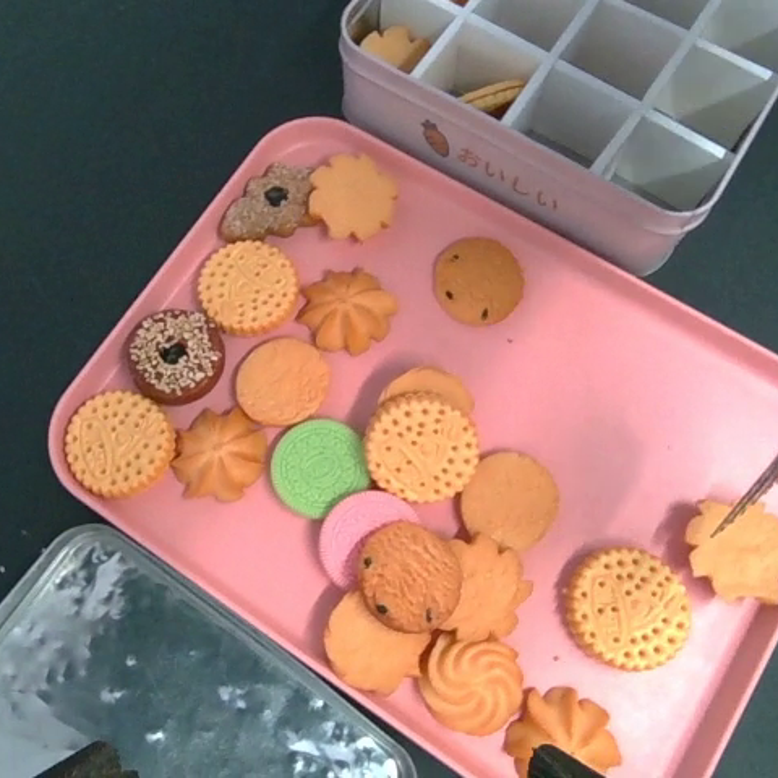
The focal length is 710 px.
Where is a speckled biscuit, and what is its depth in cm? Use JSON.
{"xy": [407, 559], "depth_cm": 28.0}
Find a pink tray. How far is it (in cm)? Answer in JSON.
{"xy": [655, 404], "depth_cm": 31.2}
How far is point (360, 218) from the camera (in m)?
0.331
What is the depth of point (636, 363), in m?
0.317
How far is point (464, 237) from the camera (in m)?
0.335
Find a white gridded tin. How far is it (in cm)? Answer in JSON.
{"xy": [655, 76], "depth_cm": 32.1}
